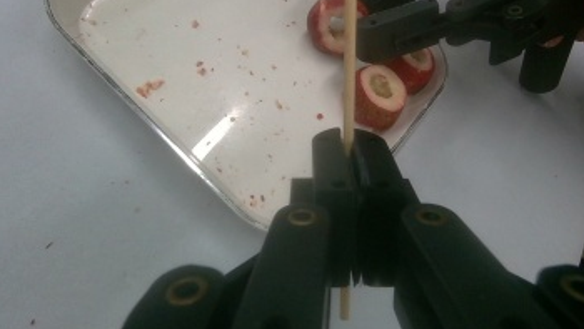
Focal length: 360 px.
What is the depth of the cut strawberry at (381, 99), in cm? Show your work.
Real size: about 3.2 cm
Edges: (381, 65), (381, 129)
Size in pixels = 129 - 65 = 64 px
Depth = focal length * real size / size in pixels = 360 * 3.2 / 64 = 18.0 cm
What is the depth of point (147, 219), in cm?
13.2
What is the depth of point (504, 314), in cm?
4.7
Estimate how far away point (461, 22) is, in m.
0.158
